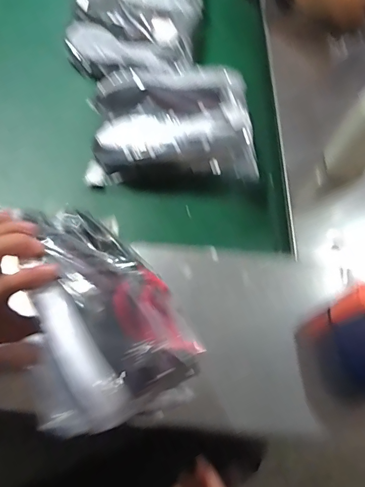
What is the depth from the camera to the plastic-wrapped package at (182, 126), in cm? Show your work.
Edge pixels: (83, 178), (259, 177)
Real size parallel to the image plane ≈ 30.8 cm
Size in pixels = √((259 − 83)² + (178 − 177)²) = 176 px
Focal length ≈ 380 px
Distance = focal length × real size ÷ size in pixels = 380 × 30.8 ÷ 176 = 66.5 cm
